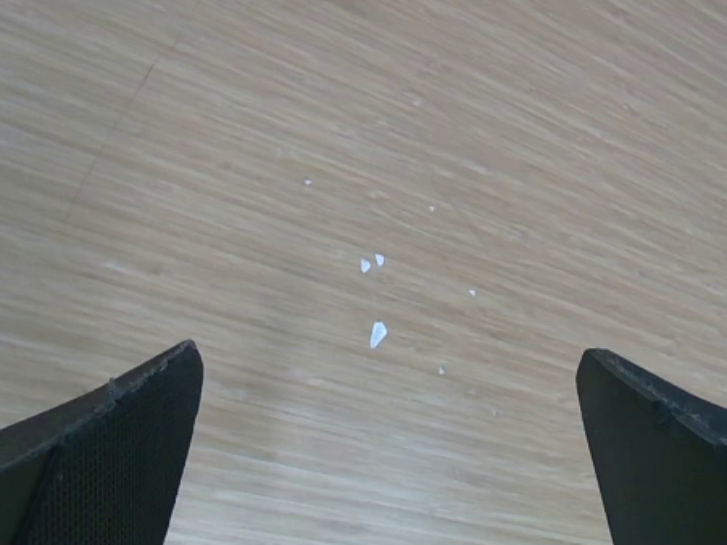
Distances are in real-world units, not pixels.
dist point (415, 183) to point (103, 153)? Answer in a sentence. Measured point to point, point (415, 183) and point (103, 153) are 17.9 cm apart.
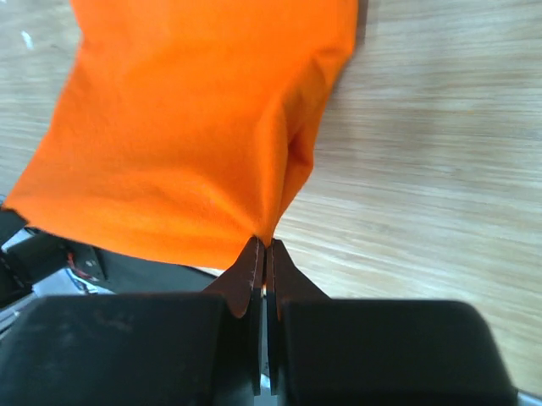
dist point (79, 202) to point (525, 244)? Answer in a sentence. Measured point to point, point (79, 202) and point (525, 244) are 25.0 cm apart.
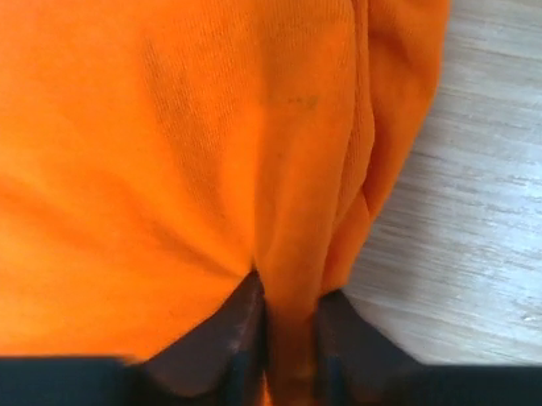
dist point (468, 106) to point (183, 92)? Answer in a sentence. Measured point to point, point (468, 106) and point (183, 92) are 7.0 cm apart.
